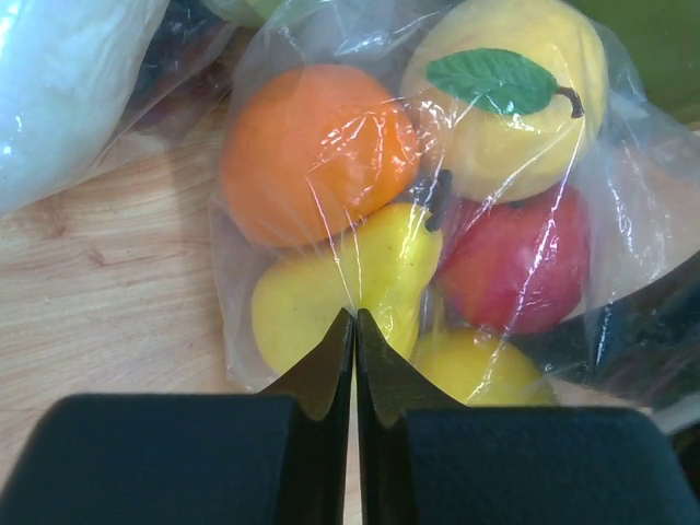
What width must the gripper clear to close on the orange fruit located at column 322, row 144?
73 mm

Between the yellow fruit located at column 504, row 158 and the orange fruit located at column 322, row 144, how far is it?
71 mm

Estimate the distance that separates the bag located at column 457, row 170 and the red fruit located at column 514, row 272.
47 mm

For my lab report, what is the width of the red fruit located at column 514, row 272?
62 mm

